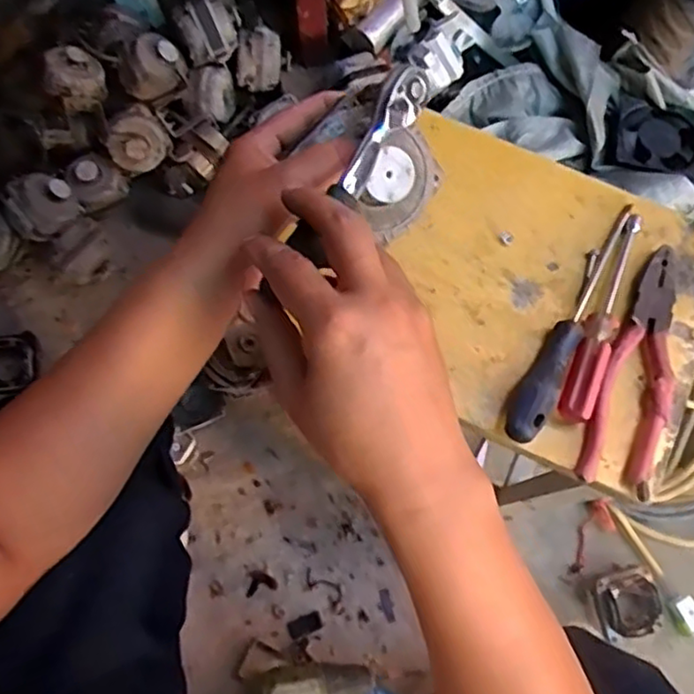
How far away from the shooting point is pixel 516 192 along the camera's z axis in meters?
0.539

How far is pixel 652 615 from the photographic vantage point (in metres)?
0.838

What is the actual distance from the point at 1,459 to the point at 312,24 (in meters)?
0.821

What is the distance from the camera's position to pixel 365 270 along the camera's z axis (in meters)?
0.296

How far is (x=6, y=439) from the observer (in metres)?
0.359

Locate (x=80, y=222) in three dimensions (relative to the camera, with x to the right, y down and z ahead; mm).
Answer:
(-369, -173, 914)

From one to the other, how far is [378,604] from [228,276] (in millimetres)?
633

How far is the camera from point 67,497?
376 millimetres

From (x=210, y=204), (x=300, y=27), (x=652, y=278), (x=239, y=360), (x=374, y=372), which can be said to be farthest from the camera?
(x=300, y=27)

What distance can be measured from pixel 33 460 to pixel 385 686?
0.642 meters

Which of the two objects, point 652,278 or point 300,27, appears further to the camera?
point 300,27

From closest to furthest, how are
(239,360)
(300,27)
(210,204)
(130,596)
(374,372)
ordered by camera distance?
(374,372), (210,204), (130,596), (239,360), (300,27)

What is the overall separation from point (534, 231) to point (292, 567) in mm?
551

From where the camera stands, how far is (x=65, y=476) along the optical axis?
372 millimetres

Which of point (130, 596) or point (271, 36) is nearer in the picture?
point (130, 596)

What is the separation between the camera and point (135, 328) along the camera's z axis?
1.190 feet

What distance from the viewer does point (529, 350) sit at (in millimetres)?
506

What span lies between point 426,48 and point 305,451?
58.9cm

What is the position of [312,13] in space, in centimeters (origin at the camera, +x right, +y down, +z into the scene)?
(-5.0, -47.9, 94.7)

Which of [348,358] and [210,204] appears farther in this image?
[210,204]

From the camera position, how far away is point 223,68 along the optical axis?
3.119 feet

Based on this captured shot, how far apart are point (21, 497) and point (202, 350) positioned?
126 millimetres

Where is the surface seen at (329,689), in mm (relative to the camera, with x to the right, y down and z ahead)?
(-20, 404, 787)
